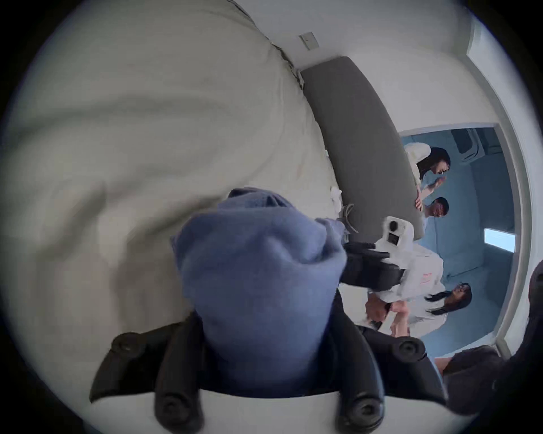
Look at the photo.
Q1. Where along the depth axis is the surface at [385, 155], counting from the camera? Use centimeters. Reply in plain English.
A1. The surface at [385, 155] is at a depth of 75.5 centimeters.

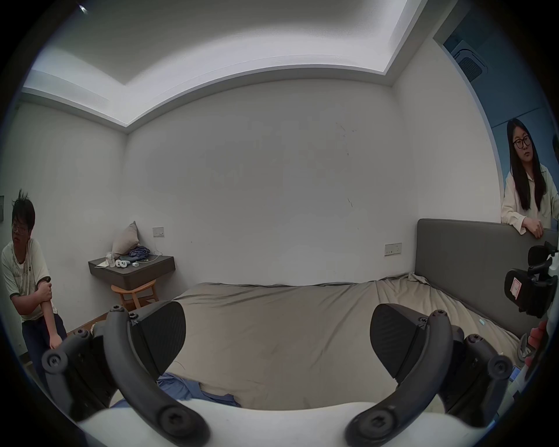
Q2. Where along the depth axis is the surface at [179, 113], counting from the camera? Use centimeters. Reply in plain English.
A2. The surface at [179, 113] is at a depth of 130.1 centimeters.

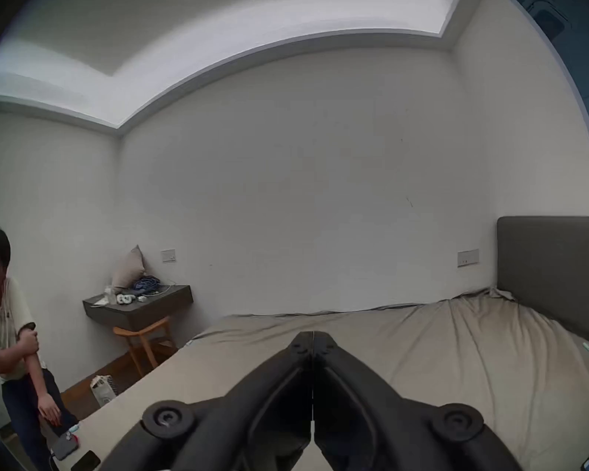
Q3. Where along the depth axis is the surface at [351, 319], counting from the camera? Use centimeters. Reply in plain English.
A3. The surface at [351, 319] is at a depth of 112.6 centimeters.

